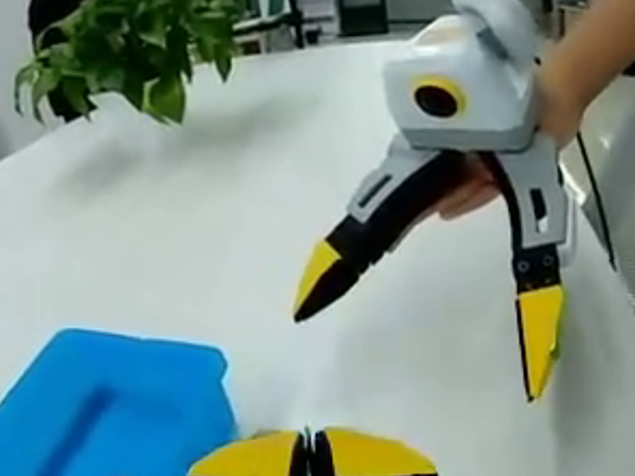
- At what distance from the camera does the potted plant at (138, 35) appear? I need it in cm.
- I'd estimate 56.2 centimeters.
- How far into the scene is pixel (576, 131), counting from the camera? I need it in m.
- About 0.254 meters.
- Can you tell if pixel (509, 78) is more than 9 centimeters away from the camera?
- Yes
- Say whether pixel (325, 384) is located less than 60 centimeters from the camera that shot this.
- Yes
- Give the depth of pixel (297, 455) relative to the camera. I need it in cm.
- I'd estimate 10.2 centimeters.
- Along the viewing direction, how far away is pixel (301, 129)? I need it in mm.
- Its depth is about 733 millimeters.
